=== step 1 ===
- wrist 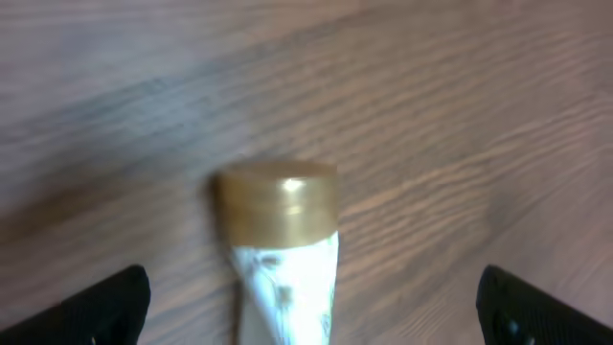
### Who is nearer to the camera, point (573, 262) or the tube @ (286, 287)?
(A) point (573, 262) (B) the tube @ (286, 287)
B

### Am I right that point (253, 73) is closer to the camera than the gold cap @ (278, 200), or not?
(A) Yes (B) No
B

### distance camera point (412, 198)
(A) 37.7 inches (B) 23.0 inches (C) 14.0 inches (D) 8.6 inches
D

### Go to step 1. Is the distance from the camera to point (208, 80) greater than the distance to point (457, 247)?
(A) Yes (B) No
B

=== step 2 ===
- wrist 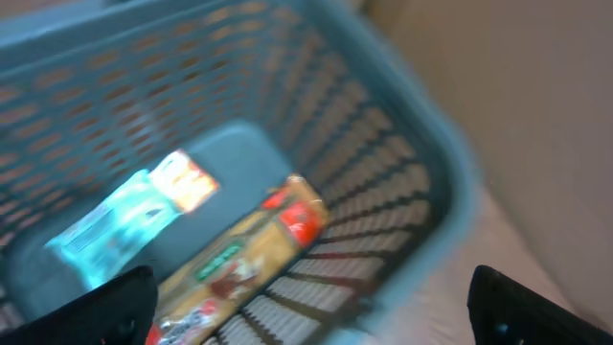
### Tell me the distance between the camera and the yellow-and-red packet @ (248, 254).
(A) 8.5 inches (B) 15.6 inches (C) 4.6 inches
B

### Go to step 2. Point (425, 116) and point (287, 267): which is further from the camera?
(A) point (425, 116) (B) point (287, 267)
B

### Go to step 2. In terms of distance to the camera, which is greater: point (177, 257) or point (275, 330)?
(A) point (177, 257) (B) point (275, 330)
A

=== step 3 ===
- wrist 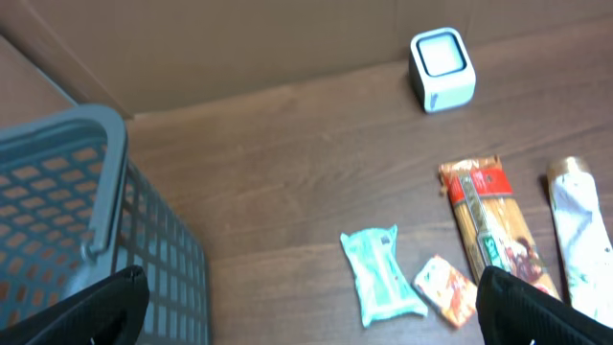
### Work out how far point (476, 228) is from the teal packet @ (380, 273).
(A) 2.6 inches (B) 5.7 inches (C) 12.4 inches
B

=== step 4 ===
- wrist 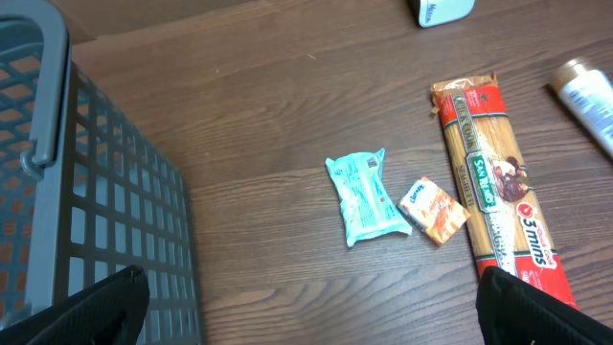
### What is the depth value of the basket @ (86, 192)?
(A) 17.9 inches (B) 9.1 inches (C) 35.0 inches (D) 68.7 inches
B

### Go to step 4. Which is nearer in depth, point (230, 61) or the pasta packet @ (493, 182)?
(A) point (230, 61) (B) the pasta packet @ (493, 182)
B

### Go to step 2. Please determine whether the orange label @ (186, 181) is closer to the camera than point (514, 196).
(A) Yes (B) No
A

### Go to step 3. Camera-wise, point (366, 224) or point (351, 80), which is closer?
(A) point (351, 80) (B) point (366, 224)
B

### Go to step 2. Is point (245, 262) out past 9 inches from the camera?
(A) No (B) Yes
B

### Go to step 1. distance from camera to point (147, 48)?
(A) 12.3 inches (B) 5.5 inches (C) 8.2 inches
B

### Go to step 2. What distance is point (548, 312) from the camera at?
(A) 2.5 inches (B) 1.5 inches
A

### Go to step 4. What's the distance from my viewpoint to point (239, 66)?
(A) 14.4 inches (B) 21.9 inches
B

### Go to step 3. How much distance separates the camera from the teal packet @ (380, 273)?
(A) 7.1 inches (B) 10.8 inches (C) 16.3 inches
C

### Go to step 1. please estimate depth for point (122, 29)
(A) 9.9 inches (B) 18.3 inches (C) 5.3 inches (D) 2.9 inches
C

